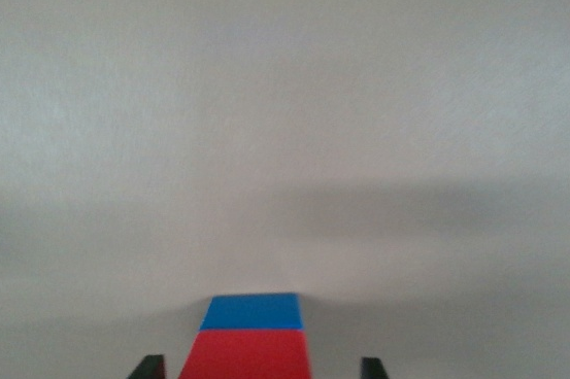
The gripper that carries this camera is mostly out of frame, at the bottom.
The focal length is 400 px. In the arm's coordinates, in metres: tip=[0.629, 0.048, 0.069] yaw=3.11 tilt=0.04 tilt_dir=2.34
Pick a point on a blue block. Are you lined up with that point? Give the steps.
Blue block: pixel (255, 311)
Going straight down, the gripper lands at: (266, 373)
Error right in the picture ≈ -0.007 m
Error up in the picture ≈ 0.009 m
Picture right, in the arm's axes = (cos(yaw), sin(yaw)) = (cos(3.11), sin(3.11)) = (-1.000, 0.032)
Picture up, in the arm's axes = (-sin(yaw), cos(yaw)) = (-0.032, -1.000)
Move = error right × picture right + error up × picture up = -0.007 × (-1.000, 0.032) + 0.009 × (-0.032, -1.000) = (0.007, -0.009) m
New position = tip + move = (0.629, 0.048) + (0.007, -0.009) = (0.636, 0.039) m
Distance to move = √(0.007² + (-0.009)²) = 0.011 m
Lined up (within 0.02 m)? 0.011 < 0.02, so yes
